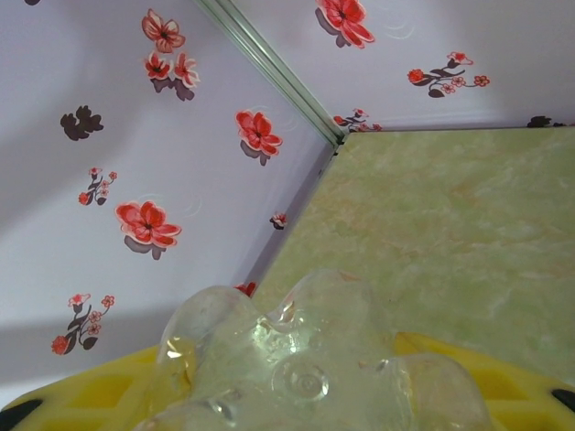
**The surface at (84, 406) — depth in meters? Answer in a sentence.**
The z-distance from the camera to the surface at (84, 406) is 0.067 meters.

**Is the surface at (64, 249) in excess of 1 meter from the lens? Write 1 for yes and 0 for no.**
0

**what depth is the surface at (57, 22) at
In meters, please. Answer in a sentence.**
From the viewpoint of this photo, the surface at (57, 22) is 0.503 meters away.

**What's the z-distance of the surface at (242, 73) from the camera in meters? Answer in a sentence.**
Looking through the camera, the surface at (242, 73) is about 0.674 meters away.

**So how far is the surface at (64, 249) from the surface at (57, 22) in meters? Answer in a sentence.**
The surface at (64, 249) and the surface at (57, 22) sit about 0.333 meters from each other.

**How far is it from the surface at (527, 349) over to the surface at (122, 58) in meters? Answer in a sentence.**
A string stretched from the surface at (527, 349) to the surface at (122, 58) would measure 0.664 meters.

